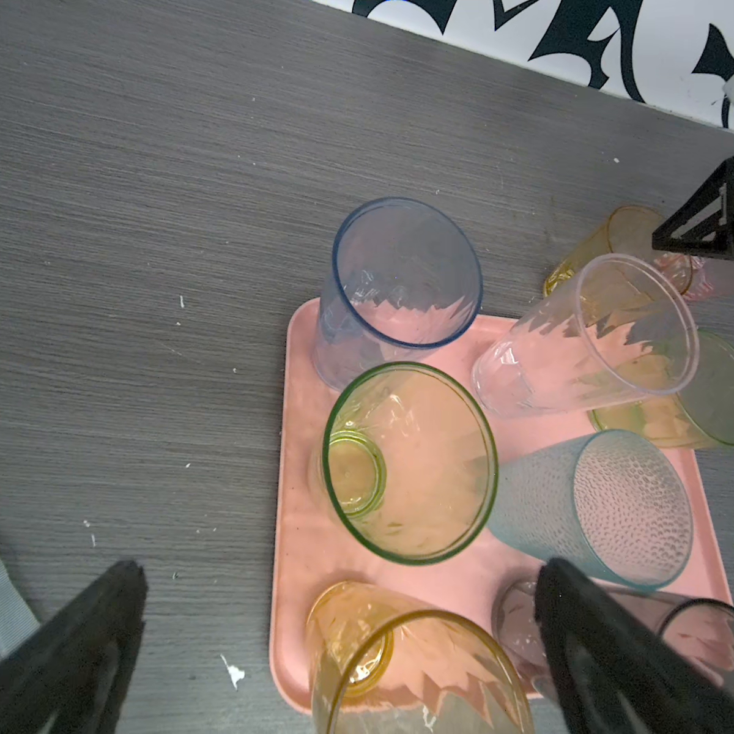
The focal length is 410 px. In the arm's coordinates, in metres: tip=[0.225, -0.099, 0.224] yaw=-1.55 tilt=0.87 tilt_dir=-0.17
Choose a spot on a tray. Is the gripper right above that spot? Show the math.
Tray: at (320, 556)
Where the gripper would land: (265, 546)
Error right in the image: about 0.039 m
Error up in the image: about -0.007 m
Image right, in the arm's axes = (cos(yaw), sin(yaw)) = (cos(-1.55), sin(-1.55)) = (0.021, -1.000)
Image up, in the arm's axes = (-sin(yaw), cos(yaw)) = (1.000, 0.021)
Move = error right * image right + error up * image up = 0.039 * (0.021, -1.000) + (-0.007) * (1.000, 0.021) = (-0.006, -0.039) m
New position = tip + move = (0.225, -0.099) + (-0.006, -0.039) = (0.219, -0.138) m
Length of the move = sqrt((-0.006)^2 + (-0.039)^2) = 0.039 m
Lined up (within 0.02 m)? 0.039 >= 0.02, so no
